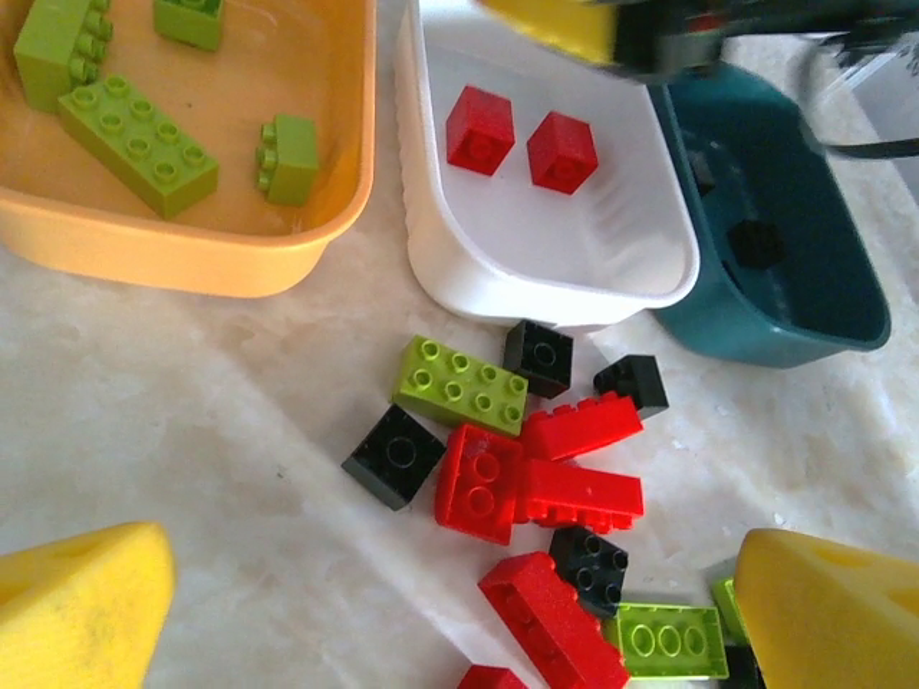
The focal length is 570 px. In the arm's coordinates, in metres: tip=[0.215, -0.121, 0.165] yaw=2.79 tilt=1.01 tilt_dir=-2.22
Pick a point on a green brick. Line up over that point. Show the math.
Green brick: pixel (463, 385)
Where the gripper would land: (285, 605)
Offset right in the image ~ 0.066 m
Offset up in the image ~ 0.099 m
Image right, in the arm's axes = (cos(yaw), sin(yaw)) = (cos(2.79), sin(2.79)) = (-0.939, 0.344)
Image up, in the arm's axes = (-sin(yaw), cos(yaw)) = (-0.344, -0.939)
Move = offset right * image right + offset up * image up = 0.066 * (-0.939, 0.344) + 0.099 * (-0.344, -0.939) = (-0.096, -0.070) m
Goal = tip + move = (0.215, -0.121) + (-0.096, -0.070) = (0.119, -0.191) m
Distance to move = sqrt((-0.096)**2 + (-0.070)**2) = 0.119 m
Lined up to begin with (within 0.02 m)? 0.119 >= 0.02, so no
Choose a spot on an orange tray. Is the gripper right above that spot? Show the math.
Orange tray: pixel (216, 266)
Where the gripper would land: (285, 605)
Offset right in the image ~ -0.052 m
Offset up in the image ~ 0.118 m
Image right, in the arm's axes = (cos(yaw), sin(yaw)) = (cos(2.79), sin(2.79)) = (-0.939, 0.344)
Image up, in the arm's axes = (-sin(yaw), cos(yaw)) = (-0.344, -0.939)
Move = offset right * image right + offset up * image up = -0.052 * (-0.939, 0.344) + 0.118 * (-0.344, -0.939) = (0.008, -0.129) m
Goal = tip + move = (0.215, -0.121) + (0.008, -0.129) = (0.223, -0.250) m
Distance to move = sqrt(0.008**2 + (-0.129)**2) = 0.129 m
Lined up (within 0.02 m)? 0.129 >= 0.02, so no
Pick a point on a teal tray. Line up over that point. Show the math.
Teal tray: pixel (804, 307)
Where the gripper would land: (285, 605)
Offset right in the image ~ 0.349 m
Offset up in the image ~ 0.215 m
Image right, in the arm's axes = (cos(yaw), sin(yaw)) = (cos(2.79), sin(2.79)) = (-0.939, 0.344)
Image up, in the arm's axes = (-sin(yaw), cos(yaw)) = (-0.344, -0.939)
Move = offset right * image right + offset up * image up = 0.349 * (-0.939, 0.344) + 0.215 * (-0.344, -0.939) = (-0.402, -0.082) m
Goal = tip + move = (0.215, -0.121) + (-0.402, -0.082) = (-0.187, -0.203) m
Distance to move = sqrt((-0.402)**2 + (-0.082)**2) = 0.410 m
Lined up to begin with (within 0.02 m)? 0.410 >= 0.02, so no
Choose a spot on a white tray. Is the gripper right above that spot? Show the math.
White tray: pixel (431, 244)
Where the gripper would land: (285, 605)
Offset right in the image ~ 0.038 m
Offset up in the image ~ 0.158 m
Image right, in the arm's axes = (cos(yaw), sin(yaw)) = (cos(2.79), sin(2.79)) = (-0.939, 0.344)
Image up, in the arm's axes = (-sin(yaw), cos(yaw)) = (-0.344, -0.939)
Move = offset right * image right + offset up * image up = 0.038 * (-0.939, 0.344) + 0.158 * (-0.344, -0.939) = (-0.090, -0.135) m
Goal = tip + move = (0.215, -0.121) + (-0.090, -0.135) = (0.125, -0.256) m
Distance to move = sqrt((-0.090)**2 + (-0.135)**2) = 0.162 m
Lined up (within 0.02 m)? 0.162 >= 0.02, so no
